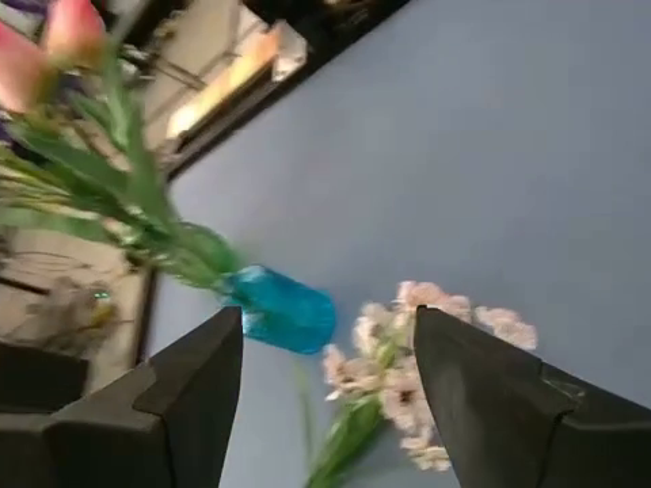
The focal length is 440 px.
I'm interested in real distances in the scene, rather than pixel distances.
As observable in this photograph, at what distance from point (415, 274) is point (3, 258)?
12.218 ft

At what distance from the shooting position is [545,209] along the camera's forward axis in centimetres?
32.2

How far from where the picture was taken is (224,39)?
10.036ft

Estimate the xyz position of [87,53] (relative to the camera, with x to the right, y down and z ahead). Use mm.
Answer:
(-140, -112, 246)

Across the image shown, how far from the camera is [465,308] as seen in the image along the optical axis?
1.068 ft

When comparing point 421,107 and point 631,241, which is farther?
point 421,107

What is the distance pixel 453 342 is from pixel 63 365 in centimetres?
293.7

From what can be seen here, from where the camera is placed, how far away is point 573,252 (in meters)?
0.300

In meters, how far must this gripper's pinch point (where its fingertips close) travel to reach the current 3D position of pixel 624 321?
0.235

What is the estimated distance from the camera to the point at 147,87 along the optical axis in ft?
12.499

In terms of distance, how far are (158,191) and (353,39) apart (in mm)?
384

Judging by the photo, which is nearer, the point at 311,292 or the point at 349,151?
the point at 311,292

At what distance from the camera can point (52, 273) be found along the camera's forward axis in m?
3.402

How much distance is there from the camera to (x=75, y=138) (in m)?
0.234

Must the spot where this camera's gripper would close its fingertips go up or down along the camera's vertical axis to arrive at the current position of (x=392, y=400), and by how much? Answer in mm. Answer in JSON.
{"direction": "down", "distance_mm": 93}

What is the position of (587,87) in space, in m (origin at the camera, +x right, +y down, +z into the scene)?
(0.191, -0.115, 0.336)

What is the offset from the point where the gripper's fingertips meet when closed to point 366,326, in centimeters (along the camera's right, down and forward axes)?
(3.1, 4.5, 24.4)

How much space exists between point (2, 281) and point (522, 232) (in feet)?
12.329

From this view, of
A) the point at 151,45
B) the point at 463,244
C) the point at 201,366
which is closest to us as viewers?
the point at 201,366

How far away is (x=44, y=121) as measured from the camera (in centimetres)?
21.8

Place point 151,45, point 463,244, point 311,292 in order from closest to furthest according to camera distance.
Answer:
point 463,244
point 311,292
point 151,45

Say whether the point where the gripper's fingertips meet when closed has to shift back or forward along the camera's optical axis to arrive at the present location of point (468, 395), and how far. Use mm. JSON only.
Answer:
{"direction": "back", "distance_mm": 28}

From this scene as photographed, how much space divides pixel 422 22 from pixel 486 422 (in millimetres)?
493

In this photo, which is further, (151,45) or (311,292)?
(151,45)

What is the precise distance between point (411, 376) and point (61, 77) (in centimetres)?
29.2

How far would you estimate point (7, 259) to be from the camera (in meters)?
3.142

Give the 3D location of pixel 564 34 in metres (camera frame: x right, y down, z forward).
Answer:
(0.190, -0.167, 0.365)
